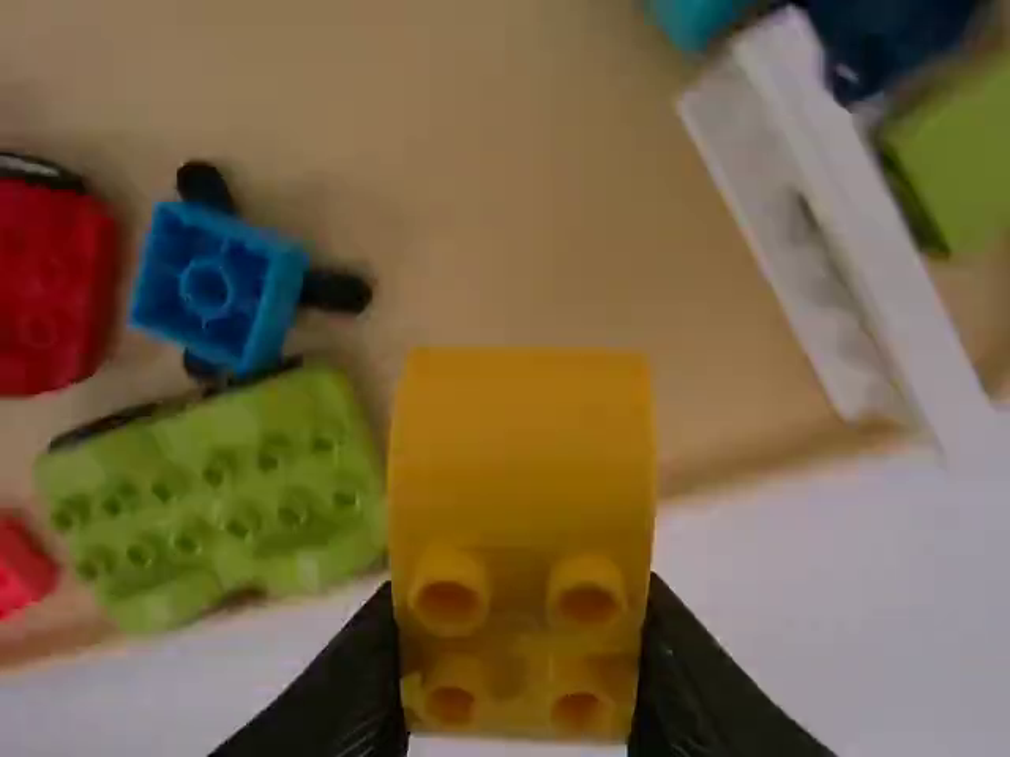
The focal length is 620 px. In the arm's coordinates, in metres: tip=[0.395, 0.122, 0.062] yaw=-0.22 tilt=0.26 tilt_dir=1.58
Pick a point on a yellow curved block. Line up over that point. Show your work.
Yellow curved block: pixel (524, 453)
Where the gripper would land: (521, 607)
Gap right in the image ~ 0.001 m
Gap up in the image ~ 0.031 m
Image right, in the arm's axes = (cos(yaw), sin(yaw)) = (cos(-0.22), sin(-0.22)) = (0.976, -0.218)
Image up, in the arm's axes = (-sin(yaw), cos(yaw)) = (0.218, 0.976)
Move = gap right * image right + gap up * image up = 0.001 * (0.976, -0.218) + 0.031 * (0.218, 0.976) = (0.008, 0.030) m
New position = tip + move = (0.395, 0.122) + (0.008, 0.030) = (0.403, 0.152) m
Length of the move = sqrt(0.008**2 + 0.030**2) = 0.031 m
Lined up before moving (within 0.02 m)? 0.031 >= 0.02, so no
